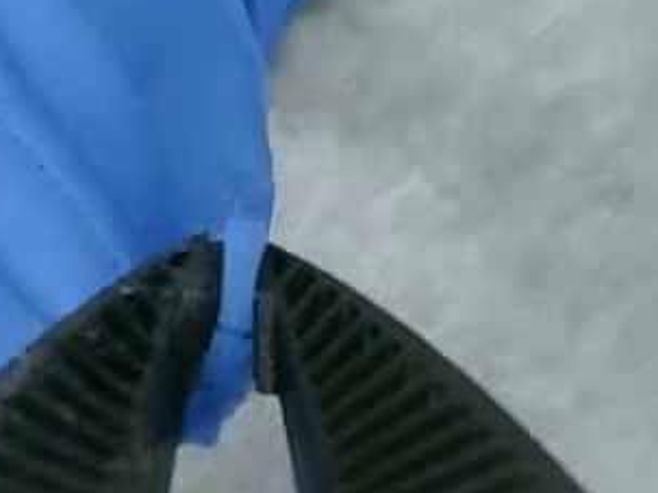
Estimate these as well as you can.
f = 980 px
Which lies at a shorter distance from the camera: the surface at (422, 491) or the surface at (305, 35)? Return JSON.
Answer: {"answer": "surface at (422, 491)"}
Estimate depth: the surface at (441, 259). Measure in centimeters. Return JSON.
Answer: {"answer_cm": 27.7}
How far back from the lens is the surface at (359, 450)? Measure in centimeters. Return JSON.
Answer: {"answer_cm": 9.9}
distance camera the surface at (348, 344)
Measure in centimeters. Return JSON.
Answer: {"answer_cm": 11.3}
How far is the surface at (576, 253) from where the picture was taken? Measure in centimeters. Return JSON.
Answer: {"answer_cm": 28.7}
